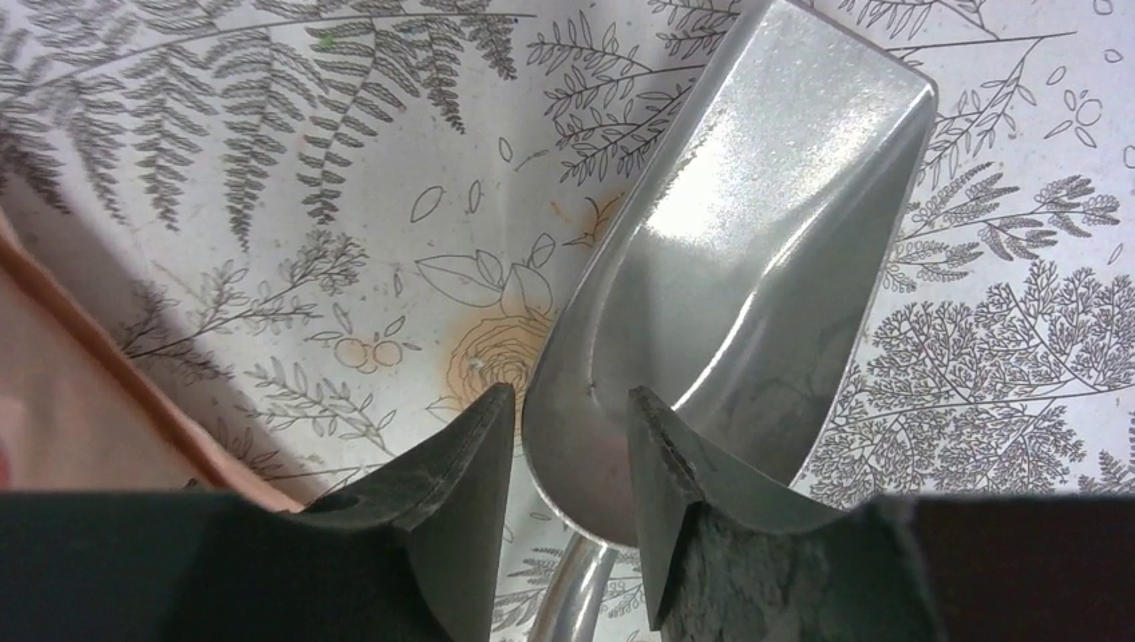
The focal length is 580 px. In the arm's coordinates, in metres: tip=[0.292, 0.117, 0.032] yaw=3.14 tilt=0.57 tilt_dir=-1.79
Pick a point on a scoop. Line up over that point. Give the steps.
Scoop: pixel (715, 310)
Going straight down, the gripper lands at: (563, 375)
Offset right in the image ~ 0.044 m
Offset up in the image ~ 0.017 m
Image right, in the arm's axes = (cos(yaw), sin(yaw)) = (cos(3.14), sin(3.14)) = (-1.000, 0.002)
Image up, in the arm's axes = (-sin(yaw), cos(yaw)) = (-0.002, -1.000)
Move = offset right * image right + offset up * image up = 0.044 * (-1.000, 0.002) + 0.017 * (-0.002, -1.000) = (-0.044, -0.017) m
Target = tip + move = (0.292, 0.117) + (-0.044, -0.017) = (0.248, 0.100) m
Distance to move = sqrt((-0.044)**2 + (-0.017)**2) = 0.047 m
Lined up to begin with (within 0.02 m)? 0.047 >= 0.02, so no
